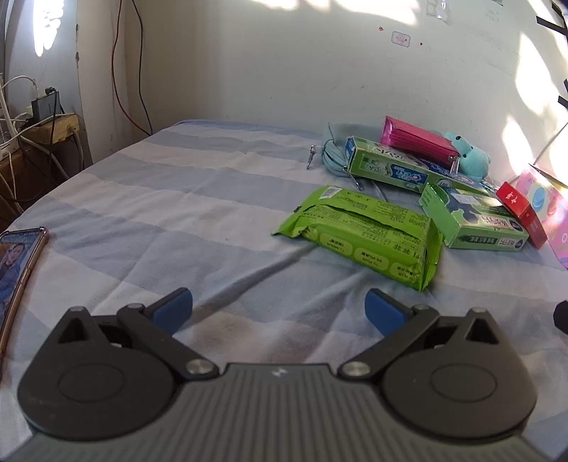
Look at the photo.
<question>What distance separates the spot at (x=467, y=305) from the camera? Round it. Say it as you would aloud.</question>
<answer>six inches</answer>
<question>Does the spot at (x=342, y=331) lie beyond 13 inches of the camera?</question>
<answer>no</answer>
<question>Which one is more in the foreground, the spot at (x=398, y=97) or the spot at (x=180, y=265)?</question>
<answer>the spot at (x=180, y=265)</answer>
<question>Quick one: depth of the spot at (x=305, y=229)? Round it. Say it as you would aloud.</question>
<answer>eight inches</answer>
<question>How far do you reckon the spot at (x=342, y=331) is from the spot at (x=305, y=229)? Round it. Say it as you would aloud.</question>
<answer>three inches</answer>
<question>how far is the spot at (x=467, y=305) from the spot at (x=400, y=191) in real life
Round it. Say it as you would aloud.</question>
<answer>seven inches</answer>
<question>Is the spot at (x=400, y=191) more than 4.7 inches from where the picture was taken?</question>
<answer>yes</answer>
